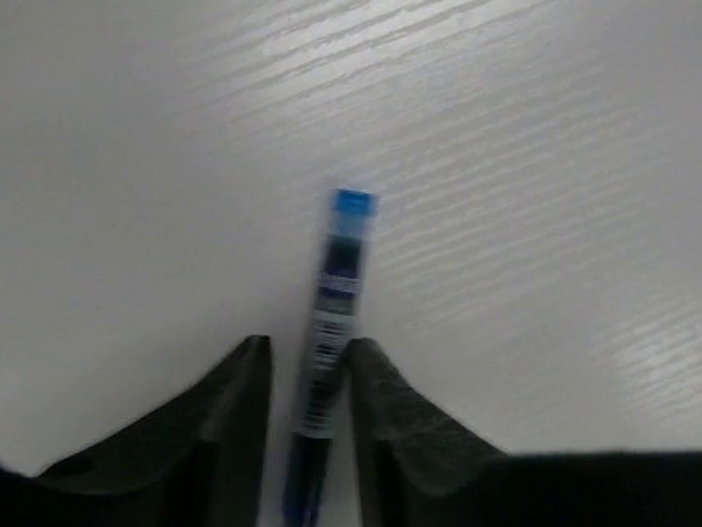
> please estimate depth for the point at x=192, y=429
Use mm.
88 millimetres
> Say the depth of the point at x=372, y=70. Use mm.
146 millimetres
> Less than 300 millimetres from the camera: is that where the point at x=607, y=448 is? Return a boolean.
True
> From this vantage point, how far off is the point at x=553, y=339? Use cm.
15.5 centimetres
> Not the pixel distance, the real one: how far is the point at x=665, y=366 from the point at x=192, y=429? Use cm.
12.2 centimetres
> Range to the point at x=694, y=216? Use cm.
15.4 centimetres
